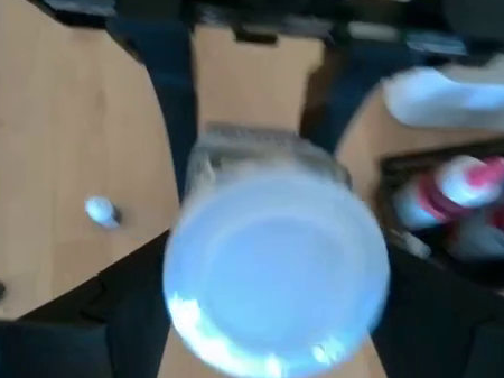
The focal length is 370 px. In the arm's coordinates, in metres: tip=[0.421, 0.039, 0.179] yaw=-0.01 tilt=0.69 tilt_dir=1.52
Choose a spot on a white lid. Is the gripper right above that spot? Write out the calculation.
White lid: at (272, 279)
Spot straight below the gripper: (269, 247)
Error right in the image ~ -0.006 m
Error up in the image ~ -0.013 m
Image right, in the arm's axes = (cos(yaw), sin(yaw)) = (cos(-0.01), sin(-0.01)) = (1.000, -0.010)
Image up, in the arm's axes = (-sin(yaw), cos(yaw)) = (0.010, 1.000)
Move = error right * image right + error up * image up = -0.006 * (1.000, -0.010) + (-0.013) * (0.010, 1.000) = (-0.006, -0.013) m
New position = tip + move = (0.421, 0.039) + (-0.006, -0.013) = (0.415, 0.026) m
Distance to move = sqrt((-0.006)**2 + (-0.013)**2) = 0.014 m
Lined up (within 0.02 m)? 0.014 < 0.02, so yes
